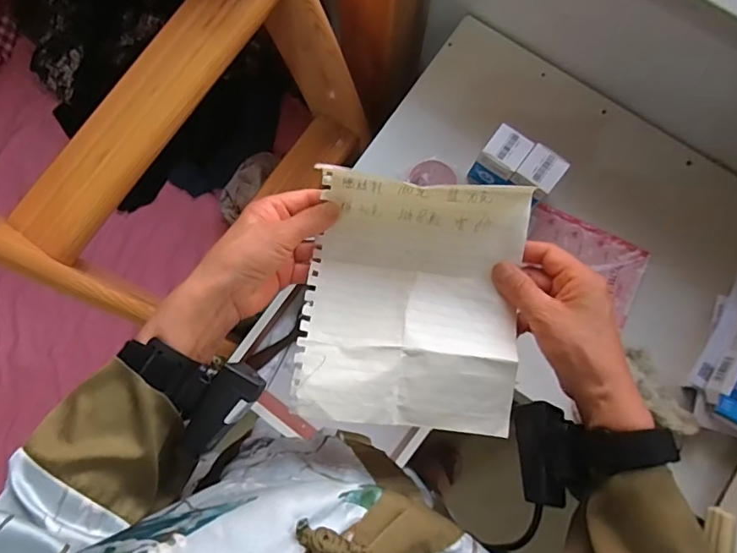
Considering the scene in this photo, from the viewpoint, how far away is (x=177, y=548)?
0.729 feet

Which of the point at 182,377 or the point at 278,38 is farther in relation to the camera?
the point at 278,38

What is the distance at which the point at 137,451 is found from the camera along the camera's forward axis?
0.326 metres

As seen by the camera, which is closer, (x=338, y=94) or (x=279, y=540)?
(x=279, y=540)

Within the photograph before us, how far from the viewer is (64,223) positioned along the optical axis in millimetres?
459

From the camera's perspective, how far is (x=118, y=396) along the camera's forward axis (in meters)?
0.328

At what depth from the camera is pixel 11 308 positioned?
2.990 feet

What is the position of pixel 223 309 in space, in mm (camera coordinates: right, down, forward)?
(-106, 24, 364)

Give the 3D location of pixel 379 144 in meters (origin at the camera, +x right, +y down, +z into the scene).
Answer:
(0.013, -0.177, 0.680)

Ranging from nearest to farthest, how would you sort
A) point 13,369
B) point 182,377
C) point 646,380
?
1. point 182,377
2. point 646,380
3. point 13,369

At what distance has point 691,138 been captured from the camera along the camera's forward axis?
2.200 ft

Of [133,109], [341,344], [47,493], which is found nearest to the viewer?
[47,493]

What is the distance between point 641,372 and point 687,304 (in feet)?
0.376

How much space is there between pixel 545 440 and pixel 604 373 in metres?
0.063

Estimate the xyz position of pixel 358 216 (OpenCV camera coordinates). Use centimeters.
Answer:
(-0.9, -5.0, 41.9)

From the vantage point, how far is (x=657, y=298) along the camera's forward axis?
679 mm

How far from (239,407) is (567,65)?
618 mm

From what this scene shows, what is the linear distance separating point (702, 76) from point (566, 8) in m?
0.180

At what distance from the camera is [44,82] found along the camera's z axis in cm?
93.2

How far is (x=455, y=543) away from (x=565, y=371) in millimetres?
139

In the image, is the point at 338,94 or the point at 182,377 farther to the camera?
the point at 338,94

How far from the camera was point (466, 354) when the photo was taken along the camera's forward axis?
387 mm

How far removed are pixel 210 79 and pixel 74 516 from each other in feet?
1.297
